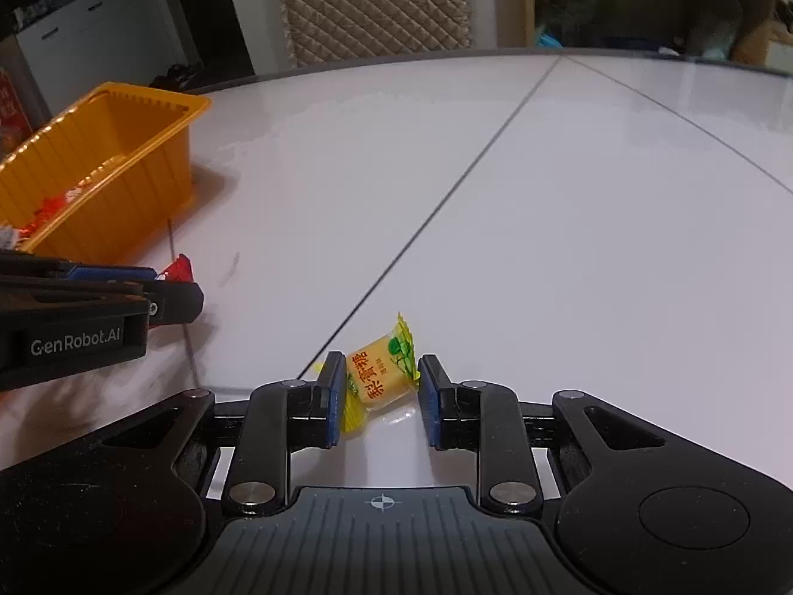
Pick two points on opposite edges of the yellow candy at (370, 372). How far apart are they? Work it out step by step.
Physical size ≈ 2.1 cm
Edges: (353, 351), (393, 400)
Size in the image = √((393 - 353)² + (400 - 351)²) = 63 px
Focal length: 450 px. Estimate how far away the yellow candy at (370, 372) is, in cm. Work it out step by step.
Distance from the camera = focal length × physical size / size in the image = 450 × 2.1 / 63 = 15.0 cm
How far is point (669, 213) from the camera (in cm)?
21.7
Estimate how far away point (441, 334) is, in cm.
19.1
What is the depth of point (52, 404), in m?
0.187
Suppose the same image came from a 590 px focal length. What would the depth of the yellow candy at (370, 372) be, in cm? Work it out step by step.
Distance from the camera = focal length × physical size / size in the image = 590 × 2.1 / 63 = 19.7 cm
